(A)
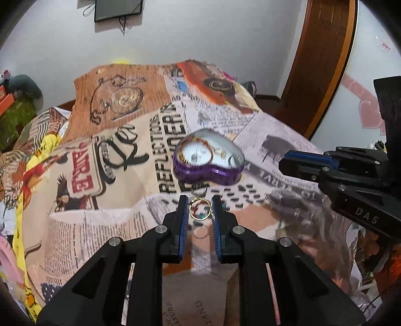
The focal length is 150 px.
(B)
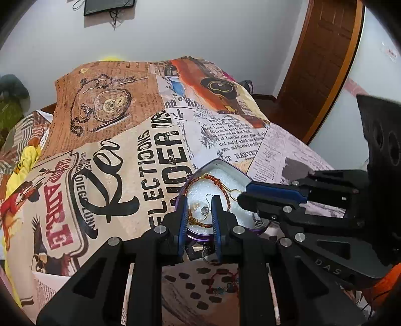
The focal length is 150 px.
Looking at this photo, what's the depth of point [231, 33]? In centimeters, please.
About 108.7 cm.

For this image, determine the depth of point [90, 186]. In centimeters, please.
About 17.4 cm.

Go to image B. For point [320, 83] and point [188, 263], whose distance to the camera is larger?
Point [320, 83].

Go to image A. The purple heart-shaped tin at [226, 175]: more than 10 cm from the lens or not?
Yes.

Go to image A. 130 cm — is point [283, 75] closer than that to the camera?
No.

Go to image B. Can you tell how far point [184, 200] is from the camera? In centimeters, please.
About 11.4 cm.

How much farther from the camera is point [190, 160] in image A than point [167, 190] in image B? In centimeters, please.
3.1 cm.

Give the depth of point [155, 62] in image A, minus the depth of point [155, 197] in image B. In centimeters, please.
99.6 cm.

